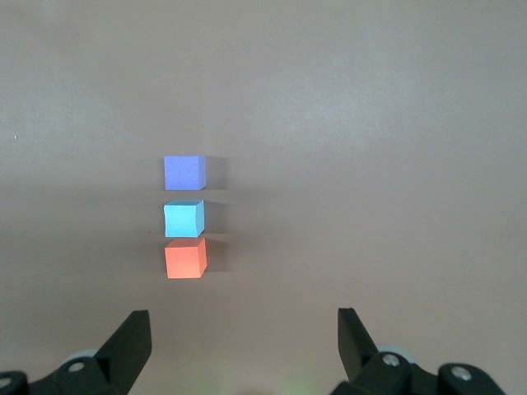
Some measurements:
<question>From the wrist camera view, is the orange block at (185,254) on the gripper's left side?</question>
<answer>yep</answer>
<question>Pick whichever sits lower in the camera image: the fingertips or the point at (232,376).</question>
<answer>the point at (232,376)</answer>
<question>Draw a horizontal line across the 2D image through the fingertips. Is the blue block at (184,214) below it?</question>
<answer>nope</answer>
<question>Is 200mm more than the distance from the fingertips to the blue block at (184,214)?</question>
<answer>nope</answer>
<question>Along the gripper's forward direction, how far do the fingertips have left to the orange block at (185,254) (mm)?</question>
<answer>417</answer>
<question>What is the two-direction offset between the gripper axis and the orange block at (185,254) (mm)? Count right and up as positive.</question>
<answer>(-133, -92)</answer>
